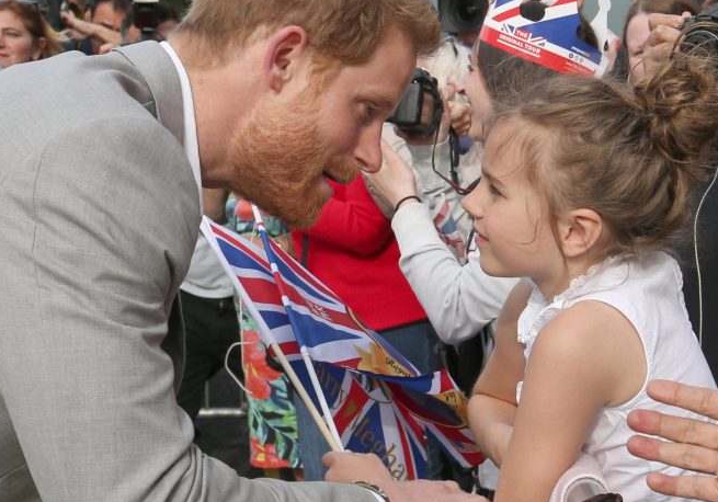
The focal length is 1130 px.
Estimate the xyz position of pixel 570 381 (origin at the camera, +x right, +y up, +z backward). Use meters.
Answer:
(0.36, -0.23, -1.93)

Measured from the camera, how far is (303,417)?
3.94m

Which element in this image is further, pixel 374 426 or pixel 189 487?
pixel 374 426

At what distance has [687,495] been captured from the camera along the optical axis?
5.33 feet

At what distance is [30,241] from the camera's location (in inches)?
64.3

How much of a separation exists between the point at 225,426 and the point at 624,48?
3690mm

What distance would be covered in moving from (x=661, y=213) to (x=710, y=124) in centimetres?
20

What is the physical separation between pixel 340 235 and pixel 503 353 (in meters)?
1.51

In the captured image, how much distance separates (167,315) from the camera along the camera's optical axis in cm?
185

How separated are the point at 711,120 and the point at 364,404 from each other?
150 cm

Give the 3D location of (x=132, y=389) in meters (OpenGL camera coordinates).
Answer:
(-0.32, -0.20, -1.63)

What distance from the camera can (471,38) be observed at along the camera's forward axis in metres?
5.51

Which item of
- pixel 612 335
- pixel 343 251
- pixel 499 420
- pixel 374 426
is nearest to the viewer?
pixel 612 335

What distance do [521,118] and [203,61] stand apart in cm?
65

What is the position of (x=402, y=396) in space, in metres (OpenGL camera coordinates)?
(0.13, -0.43, -3.35)

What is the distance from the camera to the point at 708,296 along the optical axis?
2744 mm

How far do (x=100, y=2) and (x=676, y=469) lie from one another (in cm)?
723

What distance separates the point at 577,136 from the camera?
86.9 inches

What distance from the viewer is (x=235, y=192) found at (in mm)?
2448

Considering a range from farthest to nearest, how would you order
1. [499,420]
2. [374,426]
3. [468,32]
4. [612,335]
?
1. [468,32]
2. [374,426]
3. [499,420]
4. [612,335]

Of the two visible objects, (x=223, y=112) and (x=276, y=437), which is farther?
(x=276, y=437)

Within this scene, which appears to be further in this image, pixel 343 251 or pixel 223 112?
pixel 343 251

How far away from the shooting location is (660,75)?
2.24 meters
